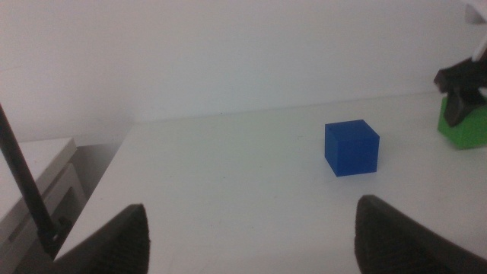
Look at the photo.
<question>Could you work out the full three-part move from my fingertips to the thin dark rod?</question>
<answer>left: 26.1 cm / down: 19.6 cm / forward: 27.4 cm</answer>
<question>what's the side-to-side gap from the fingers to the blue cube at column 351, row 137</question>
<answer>right: 12.8 cm</answer>
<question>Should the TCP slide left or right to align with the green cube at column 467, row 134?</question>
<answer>right</answer>
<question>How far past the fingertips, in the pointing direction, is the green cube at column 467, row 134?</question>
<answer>30.9 cm</answer>
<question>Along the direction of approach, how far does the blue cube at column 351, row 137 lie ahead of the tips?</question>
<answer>29.2 cm</answer>
